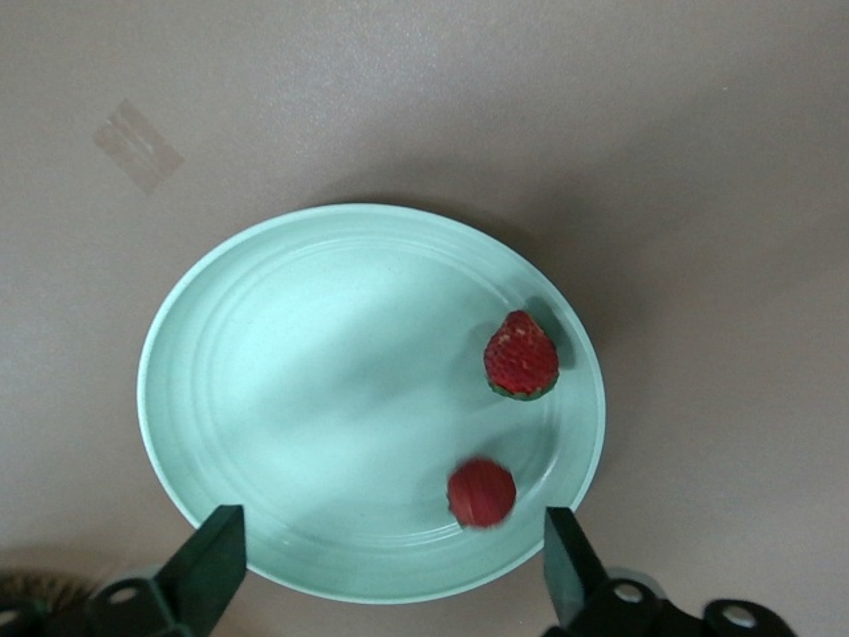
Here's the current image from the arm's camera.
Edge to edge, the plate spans 192 millimeters.
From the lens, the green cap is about 206 millimeters away.
